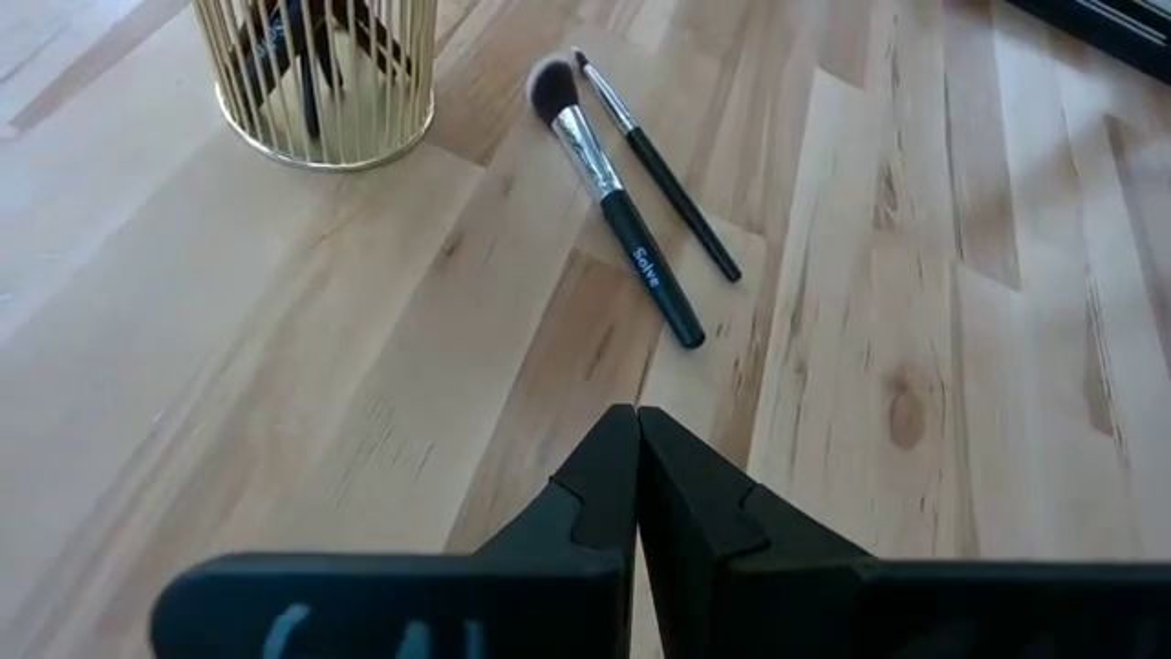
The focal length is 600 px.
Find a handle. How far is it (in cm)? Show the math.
Location: (619, 211)
Endpoints: (609, 194), (697, 346)
Apparent span = sqrt((697 - 609)**2 + (346 - 194)**2) = 176 px
Actual span ~ 7.1 cm
Distance from the camera = focal length * actual span / apparent span = 600 * 7.1 / 176 = 24.2 cm
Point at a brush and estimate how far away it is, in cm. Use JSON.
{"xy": [551, 88], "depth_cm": 25.5}
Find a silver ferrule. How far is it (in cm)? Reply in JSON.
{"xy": [571, 127], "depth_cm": 25.1}
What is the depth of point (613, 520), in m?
0.06
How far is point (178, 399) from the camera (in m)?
0.17
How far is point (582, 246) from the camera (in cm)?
23.5
